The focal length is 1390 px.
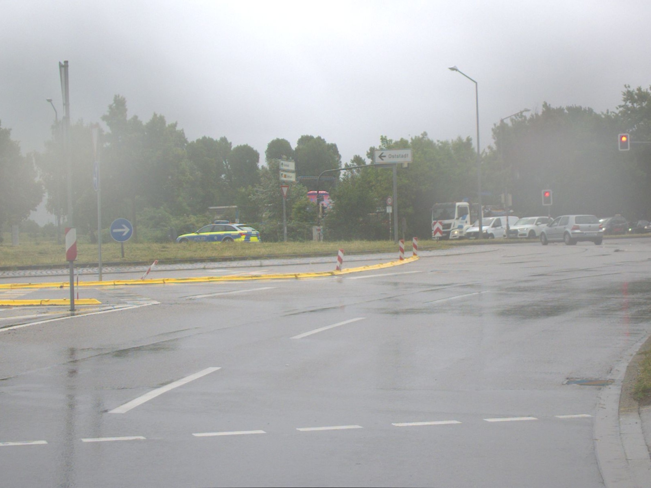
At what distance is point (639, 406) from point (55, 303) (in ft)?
42.6

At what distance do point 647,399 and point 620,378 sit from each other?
6.00 feet

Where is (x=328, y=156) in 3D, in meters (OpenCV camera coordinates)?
(0.10, -2.85, 45.61)

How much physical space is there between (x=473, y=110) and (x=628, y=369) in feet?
107

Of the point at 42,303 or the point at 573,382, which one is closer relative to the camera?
the point at 573,382

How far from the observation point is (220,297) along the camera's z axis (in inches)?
913

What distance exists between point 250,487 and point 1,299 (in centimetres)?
1497

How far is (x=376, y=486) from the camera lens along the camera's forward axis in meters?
7.73

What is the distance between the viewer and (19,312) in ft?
67.7

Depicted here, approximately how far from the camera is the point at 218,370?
1311 centimetres

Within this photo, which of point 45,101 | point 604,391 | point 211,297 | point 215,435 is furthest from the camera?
point 211,297

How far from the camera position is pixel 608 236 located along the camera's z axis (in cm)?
6422

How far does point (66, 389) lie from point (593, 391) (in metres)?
10.6

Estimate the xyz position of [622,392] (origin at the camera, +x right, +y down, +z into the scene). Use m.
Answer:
(2.57, 1.27, 12.10)

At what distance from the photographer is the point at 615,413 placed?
1080cm

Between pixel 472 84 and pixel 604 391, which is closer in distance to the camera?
pixel 604 391

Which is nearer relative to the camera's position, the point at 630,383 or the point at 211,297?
the point at 630,383

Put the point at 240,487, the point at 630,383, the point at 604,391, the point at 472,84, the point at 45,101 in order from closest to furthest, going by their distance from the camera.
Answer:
the point at 240,487, the point at 604,391, the point at 630,383, the point at 45,101, the point at 472,84

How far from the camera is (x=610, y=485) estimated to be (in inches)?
311

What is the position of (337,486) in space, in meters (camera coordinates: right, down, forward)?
(0.07, 1.35, 7.77)

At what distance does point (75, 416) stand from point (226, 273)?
10762 millimetres

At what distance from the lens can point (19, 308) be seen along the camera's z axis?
21.3 metres

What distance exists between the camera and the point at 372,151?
45735 millimetres
